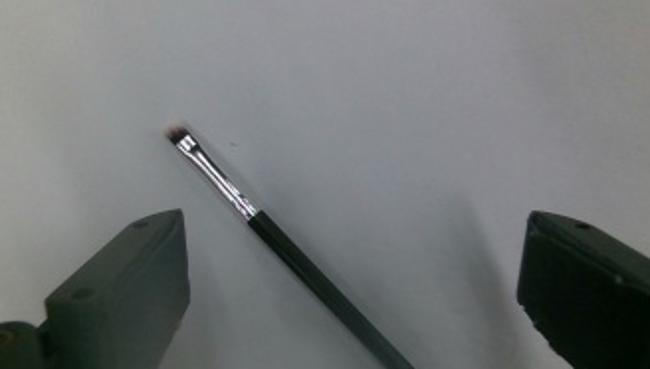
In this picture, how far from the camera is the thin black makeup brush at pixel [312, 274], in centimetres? It's roughly 12.4cm from the lens.
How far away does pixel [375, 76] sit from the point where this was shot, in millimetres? Its depth is about 126mm.
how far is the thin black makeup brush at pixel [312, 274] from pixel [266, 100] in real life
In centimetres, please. ~5.3cm
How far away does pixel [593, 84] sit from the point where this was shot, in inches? Close to 4.9in.
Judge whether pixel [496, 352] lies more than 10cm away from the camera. yep
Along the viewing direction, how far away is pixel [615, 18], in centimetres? Approximately 12.4cm.
